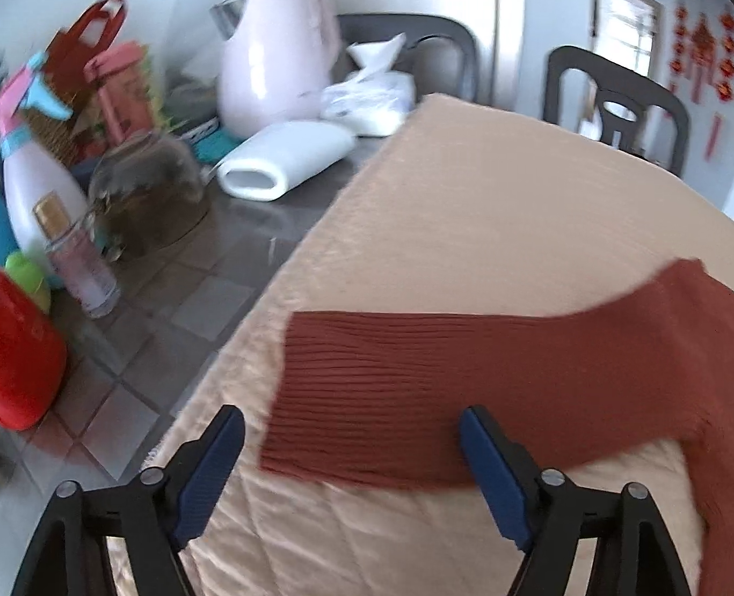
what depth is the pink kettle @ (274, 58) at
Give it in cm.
Estimated at 31.1 centimeters.

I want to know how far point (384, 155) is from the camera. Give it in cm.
About 29.6 centimeters from the camera.

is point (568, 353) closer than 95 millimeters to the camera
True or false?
False

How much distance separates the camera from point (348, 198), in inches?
Approximately 9.5 inches.

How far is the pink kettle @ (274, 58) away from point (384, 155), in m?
Estimated: 0.199 meters.

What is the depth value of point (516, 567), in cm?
I'd say 8.1 centimeters.

